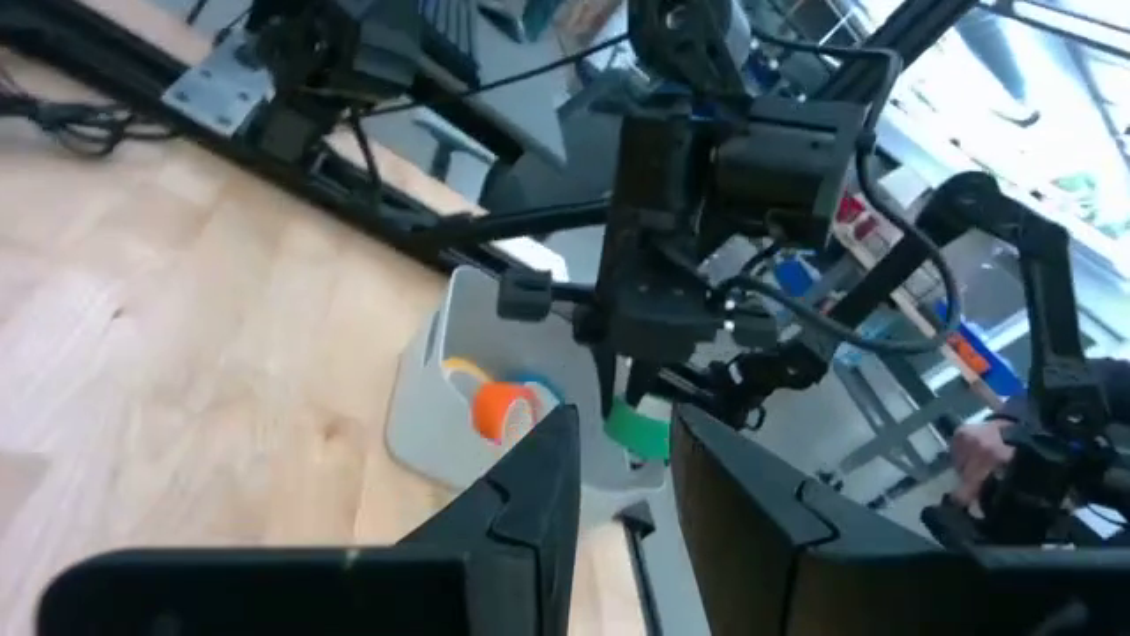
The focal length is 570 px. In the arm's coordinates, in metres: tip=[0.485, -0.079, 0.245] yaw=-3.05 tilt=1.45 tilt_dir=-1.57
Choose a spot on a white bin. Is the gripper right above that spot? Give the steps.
White bin: at (436, 444)
Spot straight below the gripper: below the picture
Offset right in the picture ≈ 0.030 m
Offset up in the picture ≈ 0.186 m
Picture right, in the arm's axes = (cos(yaw), sin(yaw)) = (cos(-3.05), sin(-3.05)) = (-0.996, -0.091)
Picture up, in the arm's axes = (-sin(yaw), cos(yaw)) = (0.091, -0.996)
Move = offset right × picture right + offset up × picture up = 0.030 × (-0.996, -0.091) + 0.186 × (0.091, -0.996) = (-0.013, -0.188) m
New position = tip + move = (0.485, -0.079) + (-0.013, -0.188) = (0.472, -0.267) m
Distance to move = √((-0.013)² + (-0.188)²) = 0.188 m
Lined up (within 0.02 m)? 0.188 ≥ 0.02, so no
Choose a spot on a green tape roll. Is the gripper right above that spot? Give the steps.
Green tape roll: at (638, 431)
Spot straight below the gripper: below the picture
Offset right in the picture ≈ 0.143 m
Offset up in the picture ≈ 0.223 m
Picture right, in the arm's axes = (cos(yaw), sin(yaw)) = (cos(-3.05), sin(-3.05)) = (-0.996, -0.091)
Picture up, in the arm's axes = (-sin(yaw), cos(yaw)) = (0.091, -0.996)
Move = offset right × picture right + offset up × picture up = 0.143 × (-0.996, -0.091) + 0.223 × (0.091, -0.996) = (-0.122, -0.235) m
New position = tip + move = (0.485, -0.079) + (-0.122, -0.235) = (0.363, -0.314) m
Distance to move = √((-0.122)² + (-0.235)²) = 0.265 m
Lined up (within 0.02 m)? 0.265 ≥ 0.02, so no
